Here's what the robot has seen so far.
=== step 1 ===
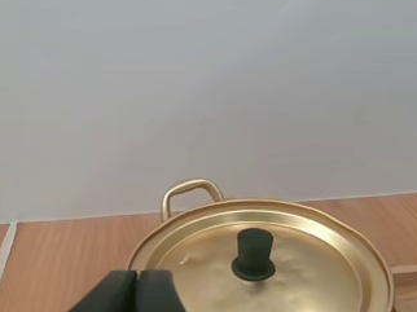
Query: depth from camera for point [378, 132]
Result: About 51.7 cm from the camera.
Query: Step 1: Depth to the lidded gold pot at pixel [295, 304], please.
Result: 29.4 cm from the camera.
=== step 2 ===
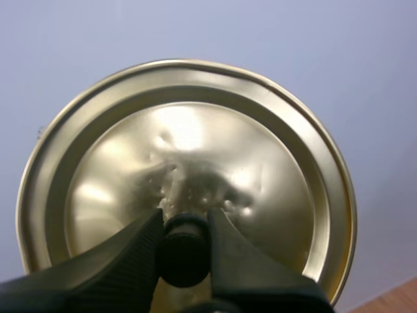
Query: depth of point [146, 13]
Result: Depth: 34.5 cm.
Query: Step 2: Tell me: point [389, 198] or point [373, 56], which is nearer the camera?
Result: It looks like point [373, 56] is nearer.
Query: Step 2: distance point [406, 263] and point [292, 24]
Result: About 57.4 cm.
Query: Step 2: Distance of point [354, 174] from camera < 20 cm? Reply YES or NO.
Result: NO
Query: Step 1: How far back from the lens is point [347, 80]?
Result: About 48.8 cm from the camera.
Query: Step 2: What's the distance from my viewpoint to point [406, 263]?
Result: I'd say 56.1 cm.
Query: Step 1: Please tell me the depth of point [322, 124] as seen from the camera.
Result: 50.6 cm.
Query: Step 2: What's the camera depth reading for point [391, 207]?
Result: Estimated at 47.6 cm.
